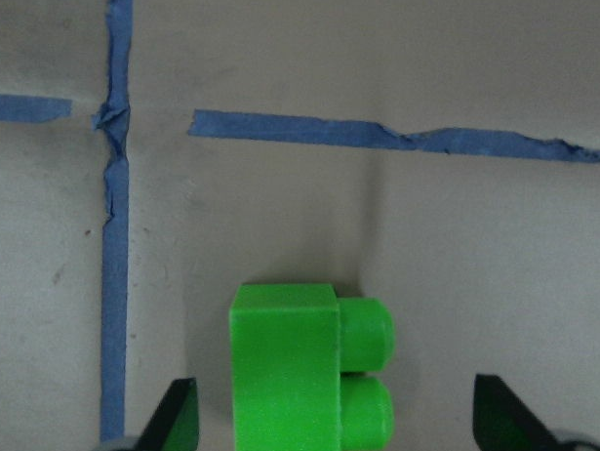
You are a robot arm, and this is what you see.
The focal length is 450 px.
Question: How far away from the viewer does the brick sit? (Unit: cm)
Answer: 15.8 cm.

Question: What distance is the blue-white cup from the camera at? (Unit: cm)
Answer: I can't see the blue-white cup here.

